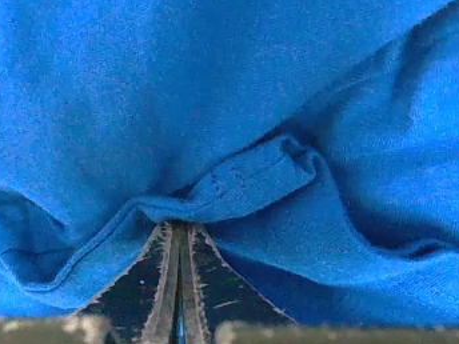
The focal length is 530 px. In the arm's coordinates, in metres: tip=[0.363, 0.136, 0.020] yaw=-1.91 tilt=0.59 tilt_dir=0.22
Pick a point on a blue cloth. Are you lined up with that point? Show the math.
Blue cloth: at (151, 22)
Spot straight below the gripper: (177, 223)
Error right in the picture ≈ -0.005 m
Error up in the picture ≈ 0.056 m
Picture right, in the arm's axes = (cos(yaw), sin(yaw)) = (cos(-1.91), sin(-1.91)) = (-0.333, -0.943)
Picture up, in the arm's axes = (-sin(yaw), cos(yaw)) = (0.943, -0.333)
Move = error right * picture right + error up * picture up = -0.005 * (-0.333, -0.943) + 0.056 * (0.943, -0.333) = (0.054, -0.014) m
New position = tip + move = (0.363, 0.136) + (0.054, -0.014) = (0.417, 0.122) m
Length of the move = sqrt(0.054^2 + (-0.014)^2) = 0.056 m
Lined up (within 0.02 m)? 0.056 >= 0.02, so no
